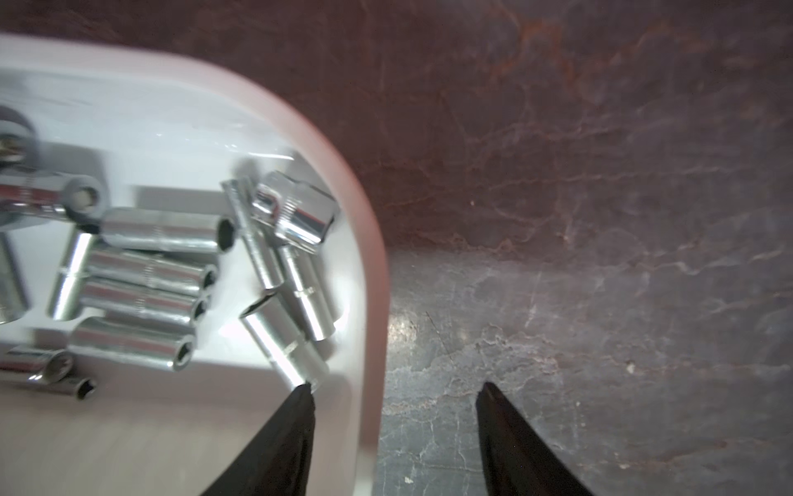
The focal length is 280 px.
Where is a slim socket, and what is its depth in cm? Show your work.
Location: (150, 346)
Opposite edges: (128, 363), (134, 325)
Size in the image = √((134 - 128)² + (363 - 325)²) = 38 px
Real size ≈ 1.8 cm
Depth = focal length · real size / size in the image = 280 · 1.8 / 38 = 13.3 cm
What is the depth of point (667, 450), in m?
0.161
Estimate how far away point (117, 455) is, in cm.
13.6
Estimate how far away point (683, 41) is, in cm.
11.0
